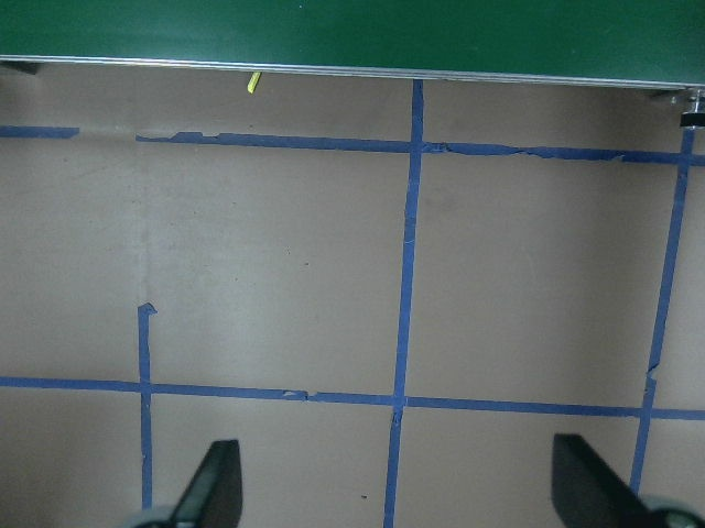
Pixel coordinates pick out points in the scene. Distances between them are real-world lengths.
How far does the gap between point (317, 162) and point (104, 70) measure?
0.672 ft

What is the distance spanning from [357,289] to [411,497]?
0.22 metres

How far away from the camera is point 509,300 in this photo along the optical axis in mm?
479

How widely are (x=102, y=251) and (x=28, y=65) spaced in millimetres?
174

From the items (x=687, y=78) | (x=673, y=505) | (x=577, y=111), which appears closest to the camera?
(x=687, y=78)

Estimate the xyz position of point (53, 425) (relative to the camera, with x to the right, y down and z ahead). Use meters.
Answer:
(-0.304, 0.163, 0.509)

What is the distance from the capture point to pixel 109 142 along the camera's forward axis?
0.46 meters

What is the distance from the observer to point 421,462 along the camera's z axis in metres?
0.51

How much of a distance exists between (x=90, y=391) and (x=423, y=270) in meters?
0.35

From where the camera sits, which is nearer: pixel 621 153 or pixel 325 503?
pixel 621 153

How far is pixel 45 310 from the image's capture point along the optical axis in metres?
0.49

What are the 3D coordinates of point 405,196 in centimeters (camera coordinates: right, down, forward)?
(4.5, -6.1, 46.4)

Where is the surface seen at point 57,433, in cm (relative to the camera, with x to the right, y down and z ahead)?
(-30.1, 17.2, 51.0)

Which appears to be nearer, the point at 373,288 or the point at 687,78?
the point at 687,78

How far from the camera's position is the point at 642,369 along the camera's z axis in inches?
19.24

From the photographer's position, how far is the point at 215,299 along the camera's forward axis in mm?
484

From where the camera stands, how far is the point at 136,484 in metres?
0.52

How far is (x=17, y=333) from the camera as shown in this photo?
0.49m

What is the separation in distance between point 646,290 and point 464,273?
0.17m

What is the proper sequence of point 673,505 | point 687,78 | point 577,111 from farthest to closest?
point 673,505, point 577,111, point 687,78

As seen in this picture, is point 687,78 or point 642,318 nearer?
point 687,78

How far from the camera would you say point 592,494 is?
12.0cm

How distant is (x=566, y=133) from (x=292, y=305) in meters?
0.29
